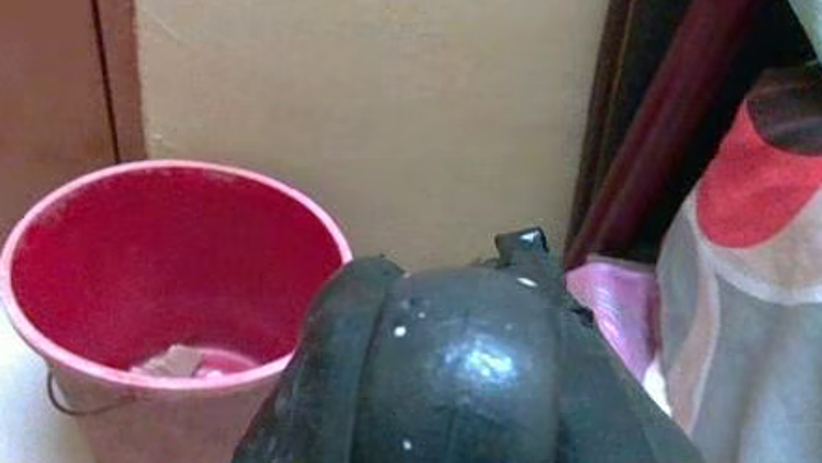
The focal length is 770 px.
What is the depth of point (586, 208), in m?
0.731
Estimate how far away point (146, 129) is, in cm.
78.8
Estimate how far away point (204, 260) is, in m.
0.815
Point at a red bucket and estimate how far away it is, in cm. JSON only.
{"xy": [174, 322], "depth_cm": 85.5}
